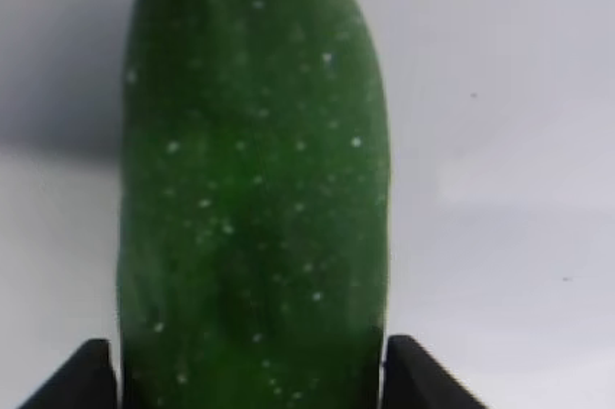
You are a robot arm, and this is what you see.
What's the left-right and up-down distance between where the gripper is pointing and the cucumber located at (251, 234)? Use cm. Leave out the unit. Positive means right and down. [0.0, -3.5]
